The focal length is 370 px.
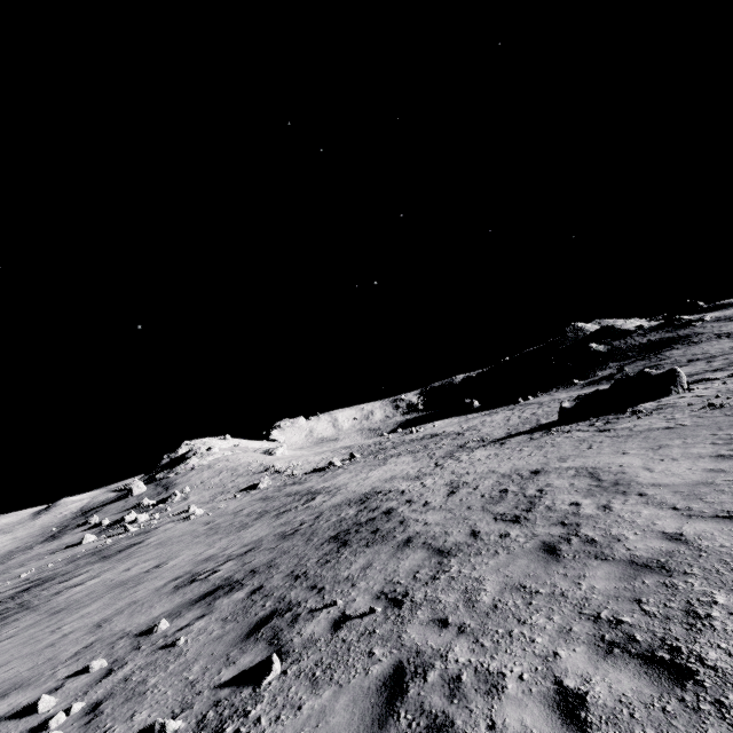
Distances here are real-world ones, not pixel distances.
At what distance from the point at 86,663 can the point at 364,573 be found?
6.23 metres

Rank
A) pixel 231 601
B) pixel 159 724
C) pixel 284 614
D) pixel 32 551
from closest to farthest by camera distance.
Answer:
pixel 159 724
pixel 284 614
pixel 231 601
pixel 32 551

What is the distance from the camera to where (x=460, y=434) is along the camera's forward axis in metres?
46.0

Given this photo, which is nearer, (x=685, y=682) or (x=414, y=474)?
(x=685, y=682)

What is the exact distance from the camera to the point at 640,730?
9.87 feet

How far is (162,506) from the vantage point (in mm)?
60062

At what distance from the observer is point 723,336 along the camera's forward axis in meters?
63.8

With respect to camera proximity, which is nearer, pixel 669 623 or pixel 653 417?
pixel 669 623

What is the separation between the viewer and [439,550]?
866 centimetres

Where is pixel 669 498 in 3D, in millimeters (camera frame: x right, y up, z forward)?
(6399, -2794, 7742)

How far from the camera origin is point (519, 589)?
19.1 ft

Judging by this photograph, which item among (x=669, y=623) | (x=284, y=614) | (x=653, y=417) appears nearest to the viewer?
(x=669, y=623)

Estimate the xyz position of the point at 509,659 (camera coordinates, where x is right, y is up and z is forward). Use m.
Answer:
(1.67, -3.43, 4.30)

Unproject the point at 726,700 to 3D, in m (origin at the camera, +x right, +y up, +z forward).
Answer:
(2.99, -2.78, 3.05)

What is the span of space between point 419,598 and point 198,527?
89.3ft

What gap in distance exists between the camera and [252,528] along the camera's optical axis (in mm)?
20281

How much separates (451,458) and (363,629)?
2233cm

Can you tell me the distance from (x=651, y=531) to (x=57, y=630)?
16.0 m

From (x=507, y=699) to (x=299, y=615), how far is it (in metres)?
4.74

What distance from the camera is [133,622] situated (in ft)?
32.2

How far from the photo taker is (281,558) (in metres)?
12.2

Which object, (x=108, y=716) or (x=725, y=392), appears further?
(x=725, y=392)

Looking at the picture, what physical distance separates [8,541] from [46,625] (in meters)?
90.4
